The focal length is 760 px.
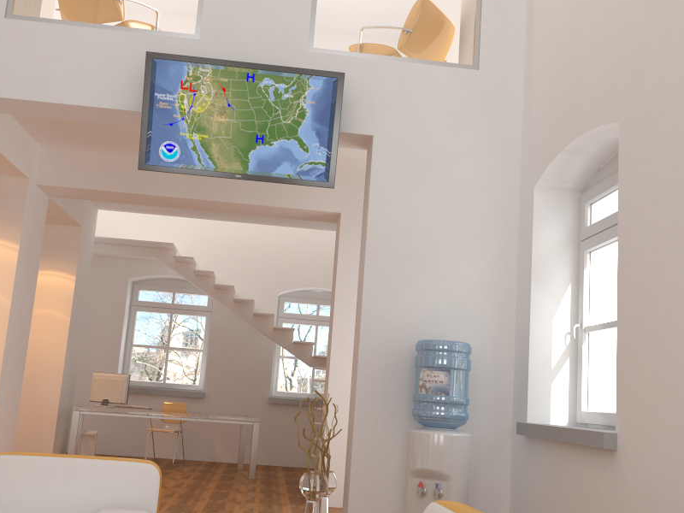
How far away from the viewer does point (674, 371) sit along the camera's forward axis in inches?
129

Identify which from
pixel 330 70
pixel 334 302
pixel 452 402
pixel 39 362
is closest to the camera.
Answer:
pixel 452 402

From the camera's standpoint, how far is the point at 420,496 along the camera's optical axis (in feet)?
15.7

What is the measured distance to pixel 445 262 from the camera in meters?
5.49

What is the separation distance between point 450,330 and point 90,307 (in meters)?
7.58

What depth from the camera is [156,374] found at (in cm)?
1340

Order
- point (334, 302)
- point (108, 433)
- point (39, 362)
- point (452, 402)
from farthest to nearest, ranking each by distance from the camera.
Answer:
1. point (108, 433)
2. point (39, 362)
3. point (334, 302)
4. point (452, 402)

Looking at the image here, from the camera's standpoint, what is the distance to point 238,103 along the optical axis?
5.34m

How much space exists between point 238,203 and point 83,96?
265 centimetres

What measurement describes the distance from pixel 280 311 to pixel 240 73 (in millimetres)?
7054

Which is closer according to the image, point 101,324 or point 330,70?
point 330,70

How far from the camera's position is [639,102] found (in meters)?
3.84

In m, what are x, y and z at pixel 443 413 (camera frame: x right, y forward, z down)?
(0.65, 4.86, 1.01)

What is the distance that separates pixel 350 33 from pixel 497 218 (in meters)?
1.77

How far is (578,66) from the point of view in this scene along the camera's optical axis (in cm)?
471

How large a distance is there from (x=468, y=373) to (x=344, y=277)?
3.04 m

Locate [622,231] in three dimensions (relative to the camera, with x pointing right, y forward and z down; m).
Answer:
(1.44, 3.89, -0.13)

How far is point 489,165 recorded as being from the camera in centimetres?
566

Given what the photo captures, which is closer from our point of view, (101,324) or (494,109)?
(494,109)

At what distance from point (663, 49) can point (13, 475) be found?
152 inches

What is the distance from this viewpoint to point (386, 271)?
543cm

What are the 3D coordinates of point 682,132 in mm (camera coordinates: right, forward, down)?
(1516, 3392, -549)
